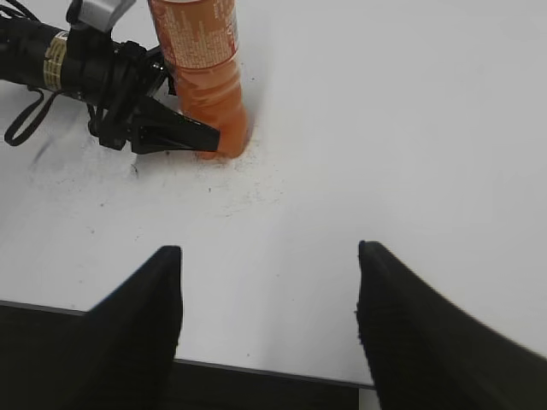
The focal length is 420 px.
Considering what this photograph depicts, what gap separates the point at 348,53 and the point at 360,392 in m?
0.35

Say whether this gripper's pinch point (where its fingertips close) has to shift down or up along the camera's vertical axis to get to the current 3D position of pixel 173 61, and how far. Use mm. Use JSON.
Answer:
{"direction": "up", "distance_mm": 115}

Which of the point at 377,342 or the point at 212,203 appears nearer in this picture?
the point at 377,342

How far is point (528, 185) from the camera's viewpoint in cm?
37.5

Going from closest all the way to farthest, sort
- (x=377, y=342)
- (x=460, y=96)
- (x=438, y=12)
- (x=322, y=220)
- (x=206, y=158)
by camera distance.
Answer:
1. (x=377, y=342)
2. (x=322, y=220)
3. (x=206, y=158)
4. (x=460, y=96)
5. (x=438, y=12)

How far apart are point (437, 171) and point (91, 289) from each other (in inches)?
12.28

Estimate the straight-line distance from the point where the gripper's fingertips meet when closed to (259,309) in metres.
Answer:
0.21

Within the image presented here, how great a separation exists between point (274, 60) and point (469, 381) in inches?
17.88

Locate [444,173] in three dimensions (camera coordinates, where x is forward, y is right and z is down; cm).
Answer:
(38.5, 15.4, -1.4)

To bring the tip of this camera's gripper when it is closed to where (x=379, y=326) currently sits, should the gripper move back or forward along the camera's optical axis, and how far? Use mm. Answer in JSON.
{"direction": "back", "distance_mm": 21}

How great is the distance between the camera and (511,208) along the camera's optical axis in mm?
362

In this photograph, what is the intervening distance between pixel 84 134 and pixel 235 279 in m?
0.22

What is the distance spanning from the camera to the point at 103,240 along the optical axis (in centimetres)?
35.2

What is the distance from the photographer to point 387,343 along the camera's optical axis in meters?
0.10

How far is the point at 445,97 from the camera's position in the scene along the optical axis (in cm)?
43.8

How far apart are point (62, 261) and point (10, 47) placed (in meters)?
0.18

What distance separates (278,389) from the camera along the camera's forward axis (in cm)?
28.9

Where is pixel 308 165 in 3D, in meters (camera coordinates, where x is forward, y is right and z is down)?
(0.393, 0.031, -0.023)

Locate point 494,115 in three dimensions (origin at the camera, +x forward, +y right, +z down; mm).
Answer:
(422, 218, -74)

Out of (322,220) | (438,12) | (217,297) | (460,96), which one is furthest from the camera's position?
(438,12)

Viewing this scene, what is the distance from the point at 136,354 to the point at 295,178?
1.016ft

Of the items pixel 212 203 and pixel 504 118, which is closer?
pixel 212 203

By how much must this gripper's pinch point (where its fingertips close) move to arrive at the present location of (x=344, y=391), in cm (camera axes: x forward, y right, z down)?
(16.7, 4.8, 11.3)

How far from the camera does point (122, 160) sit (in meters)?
0.40

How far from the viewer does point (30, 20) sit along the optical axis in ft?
1.17

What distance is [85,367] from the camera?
0.07 meters

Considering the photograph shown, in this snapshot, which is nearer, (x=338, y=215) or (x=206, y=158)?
(x=338, y=215)
